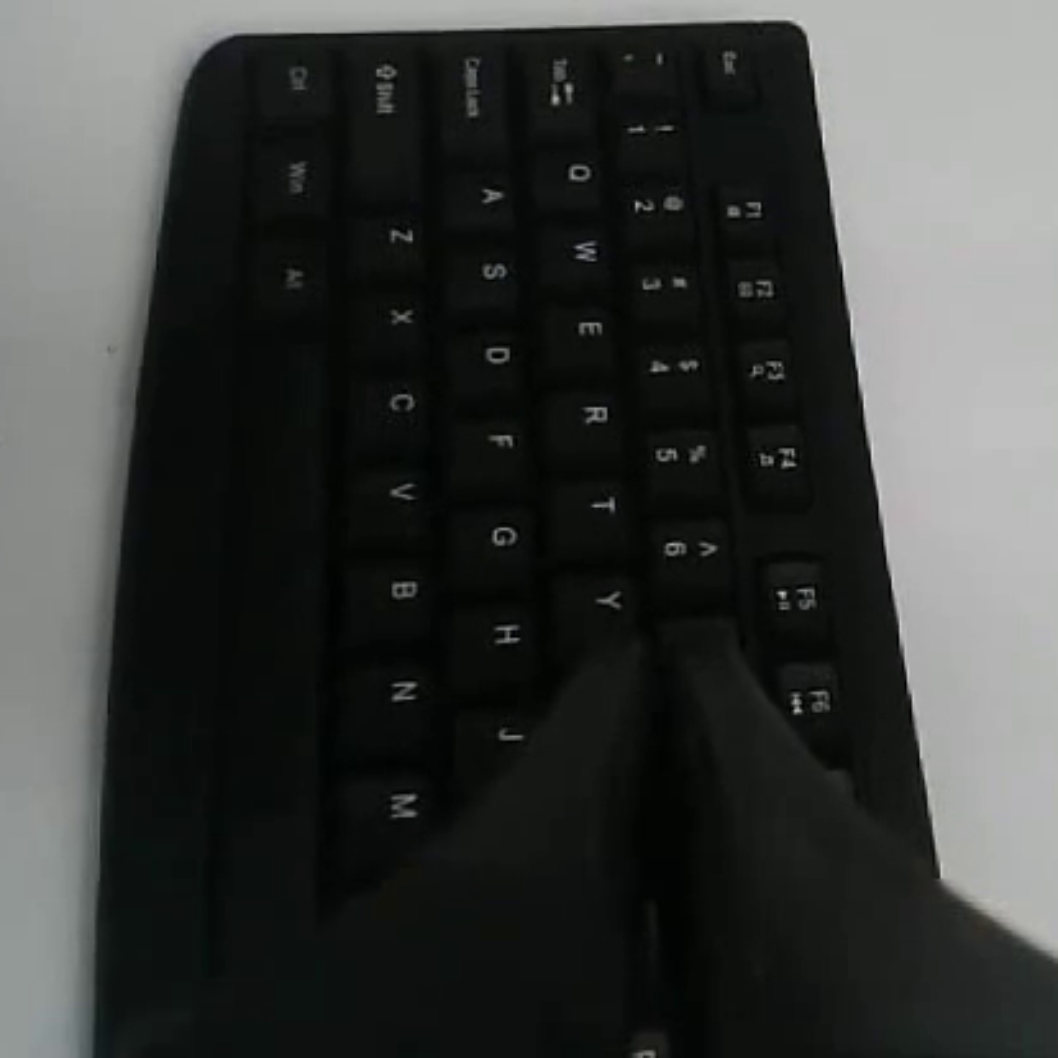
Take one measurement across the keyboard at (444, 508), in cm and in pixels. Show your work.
Physical size ≈ 14.6 cm
Endpoints: (122, 559), (863, 443)
Apparent size = √((863 - 122)² + (559 - 443)²) = 750 px
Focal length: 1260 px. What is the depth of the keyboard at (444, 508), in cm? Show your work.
Distance from the camera = focal length · physical size / apparent size = 1260 · 14.6 / 750 = 24.5 cm
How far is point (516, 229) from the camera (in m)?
0.267
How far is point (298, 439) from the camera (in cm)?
24.6
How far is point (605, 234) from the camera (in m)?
0.268
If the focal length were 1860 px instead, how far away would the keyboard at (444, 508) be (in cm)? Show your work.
Distance from the camera = focal length · physical size / apparent size = 1860 · 14.6 / 750 = 36.2 cm
